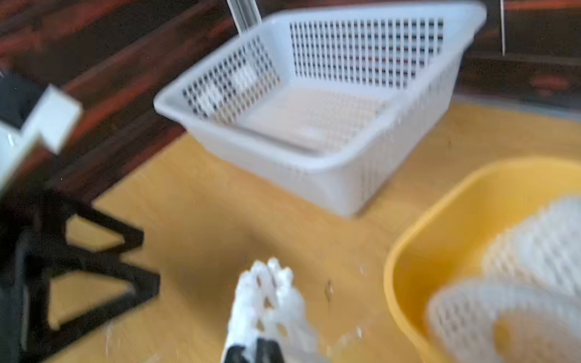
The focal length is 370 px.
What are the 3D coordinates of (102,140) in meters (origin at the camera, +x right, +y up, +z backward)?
(-0.344, 0.069, -0.625)

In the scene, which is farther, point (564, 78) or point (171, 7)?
point (171, 7)

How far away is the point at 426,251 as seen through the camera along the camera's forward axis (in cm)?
26.8

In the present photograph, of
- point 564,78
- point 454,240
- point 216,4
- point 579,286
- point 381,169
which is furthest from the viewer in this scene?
point 216,4

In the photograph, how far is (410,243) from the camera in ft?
0.849

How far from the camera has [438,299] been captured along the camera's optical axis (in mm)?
235

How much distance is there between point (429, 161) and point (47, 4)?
22.70 inches

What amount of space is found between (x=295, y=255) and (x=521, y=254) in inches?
7.19

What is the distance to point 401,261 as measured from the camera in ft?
0.832

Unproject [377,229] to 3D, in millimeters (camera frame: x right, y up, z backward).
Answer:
(77, -40, -358)

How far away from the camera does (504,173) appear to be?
286 mm

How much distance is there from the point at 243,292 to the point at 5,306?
0.143 m

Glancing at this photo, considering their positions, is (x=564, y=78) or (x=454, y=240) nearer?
(x=454, y=240)

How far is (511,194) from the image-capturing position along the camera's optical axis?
0.964 feet

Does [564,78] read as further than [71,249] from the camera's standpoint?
Yes

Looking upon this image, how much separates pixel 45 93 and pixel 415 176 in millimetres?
334

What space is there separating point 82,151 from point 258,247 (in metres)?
0.418

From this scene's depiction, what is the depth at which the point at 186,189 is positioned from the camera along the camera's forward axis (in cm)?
50.2

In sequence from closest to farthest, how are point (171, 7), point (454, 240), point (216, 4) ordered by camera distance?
1. point (454, 240)
2. point (171, 7)
3. point (216, 4)

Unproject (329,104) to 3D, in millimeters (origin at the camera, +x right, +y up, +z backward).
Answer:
(53, 105, -535)

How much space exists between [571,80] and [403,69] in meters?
0.164

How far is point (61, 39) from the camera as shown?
1.748 feet

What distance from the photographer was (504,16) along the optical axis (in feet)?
1.331
